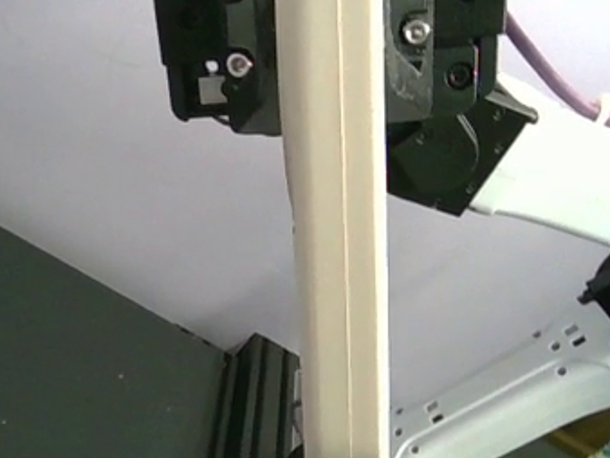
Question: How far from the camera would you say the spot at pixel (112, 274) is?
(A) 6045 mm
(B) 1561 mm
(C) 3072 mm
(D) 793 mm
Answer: (D)

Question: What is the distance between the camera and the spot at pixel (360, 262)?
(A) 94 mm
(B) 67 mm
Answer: (A)

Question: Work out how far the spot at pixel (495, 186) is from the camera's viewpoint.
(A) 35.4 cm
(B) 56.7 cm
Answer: (A)

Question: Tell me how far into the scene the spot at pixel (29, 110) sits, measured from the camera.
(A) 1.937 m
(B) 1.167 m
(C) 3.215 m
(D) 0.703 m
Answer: (D)

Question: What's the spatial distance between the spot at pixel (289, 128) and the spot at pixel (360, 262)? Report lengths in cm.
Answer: 2.0 cm

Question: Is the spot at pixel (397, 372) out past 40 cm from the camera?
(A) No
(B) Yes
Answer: (B)

